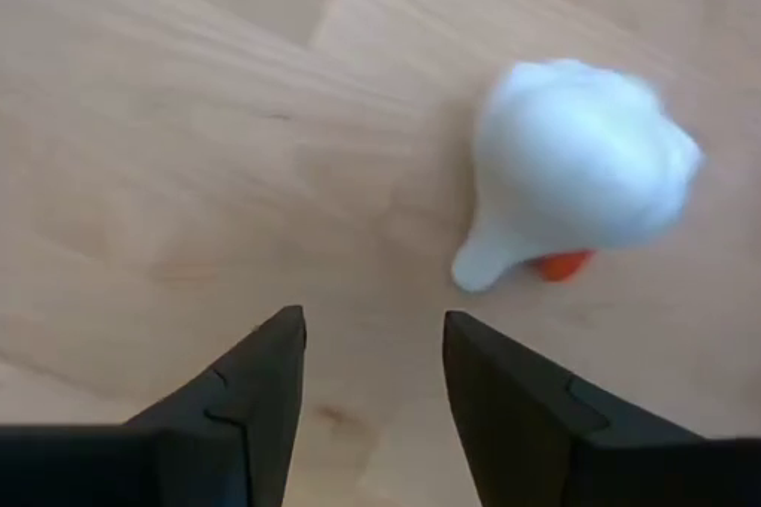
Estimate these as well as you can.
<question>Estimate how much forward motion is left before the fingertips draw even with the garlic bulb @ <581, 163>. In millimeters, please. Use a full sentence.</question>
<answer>Projected onto the approach axis, the distance from the fingertips to the garlic bulb @ <581, 163> comes to 13 millimeters.</answer>
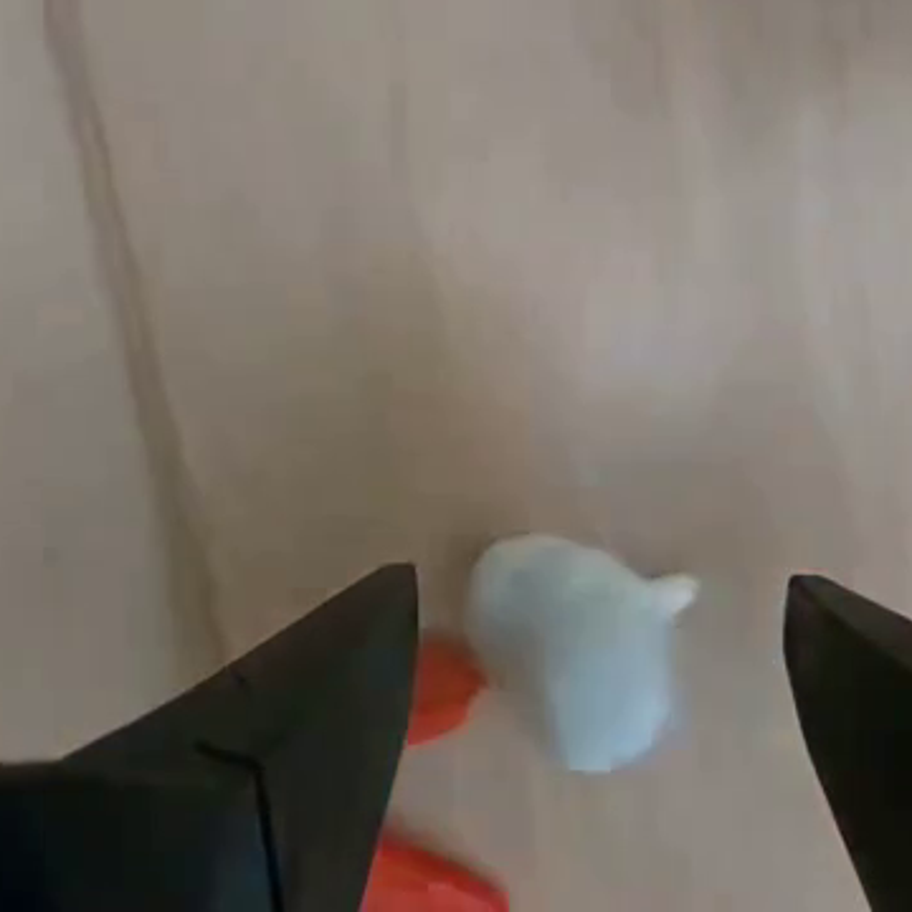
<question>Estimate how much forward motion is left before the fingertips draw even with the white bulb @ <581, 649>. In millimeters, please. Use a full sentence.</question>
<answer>Projected onto the approach axis, the distance from the fingertips to the white bulb @ <581, 649> comes to 12 millimeters.</answer>
